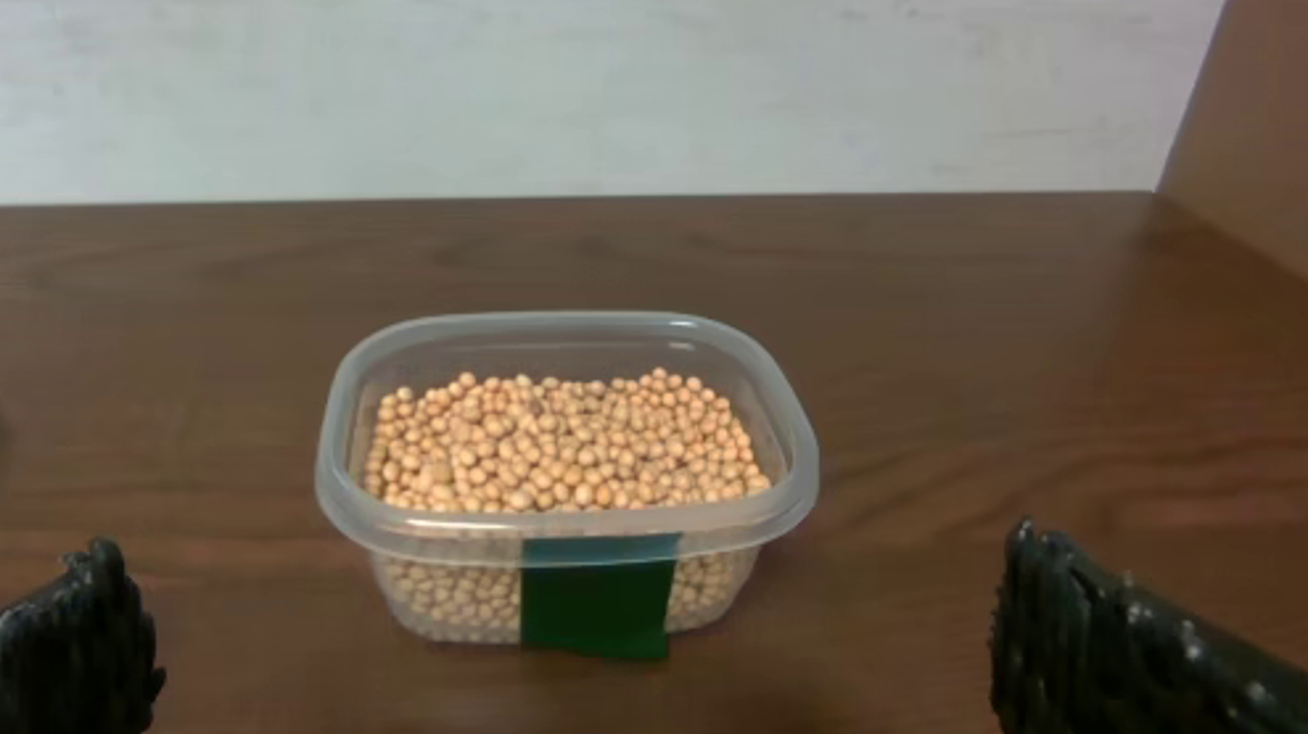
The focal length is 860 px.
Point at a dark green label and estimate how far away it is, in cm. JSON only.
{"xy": [593, 608], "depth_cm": 27.4}
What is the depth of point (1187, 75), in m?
0.631
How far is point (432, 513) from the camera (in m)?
0.245
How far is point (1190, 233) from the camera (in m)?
0.597
